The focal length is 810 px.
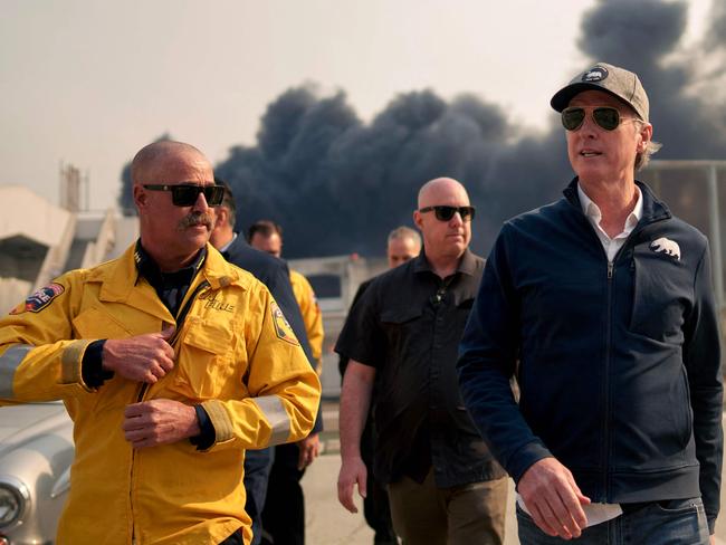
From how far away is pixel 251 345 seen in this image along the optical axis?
2.32 meters

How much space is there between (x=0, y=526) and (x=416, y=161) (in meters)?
60.0

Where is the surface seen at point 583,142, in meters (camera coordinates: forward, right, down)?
(2.07, 0.56, -0.33)

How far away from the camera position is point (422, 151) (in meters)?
62.1

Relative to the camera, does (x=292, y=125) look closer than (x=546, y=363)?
No

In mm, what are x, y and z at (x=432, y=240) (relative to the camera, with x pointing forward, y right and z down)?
(3629, 311, -142)

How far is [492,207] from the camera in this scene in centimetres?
5922

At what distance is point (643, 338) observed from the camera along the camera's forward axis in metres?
1.90

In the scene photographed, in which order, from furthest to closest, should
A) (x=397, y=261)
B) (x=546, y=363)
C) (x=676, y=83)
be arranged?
(x=676, y=83)
(x=397, y=261)
(x=546, y=363)

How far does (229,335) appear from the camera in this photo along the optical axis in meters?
2.24

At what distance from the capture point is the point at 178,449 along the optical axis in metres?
2.11

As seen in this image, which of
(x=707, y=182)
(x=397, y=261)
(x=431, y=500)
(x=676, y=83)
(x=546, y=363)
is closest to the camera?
(x=546, y=363)

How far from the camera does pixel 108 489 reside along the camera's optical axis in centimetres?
207

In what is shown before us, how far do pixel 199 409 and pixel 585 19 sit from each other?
63918 millimetres

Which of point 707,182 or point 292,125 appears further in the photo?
point 292,125

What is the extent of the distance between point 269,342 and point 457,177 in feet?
206

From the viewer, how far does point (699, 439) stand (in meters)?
2.06

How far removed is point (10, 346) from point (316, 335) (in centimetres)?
418

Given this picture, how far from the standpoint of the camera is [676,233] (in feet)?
6.75

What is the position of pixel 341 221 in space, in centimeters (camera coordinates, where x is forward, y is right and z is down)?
(6253, -167, -391)

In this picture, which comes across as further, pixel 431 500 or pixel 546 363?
pixel 431 500

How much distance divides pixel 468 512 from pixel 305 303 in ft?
10.3

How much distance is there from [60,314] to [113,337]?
7.0 inches
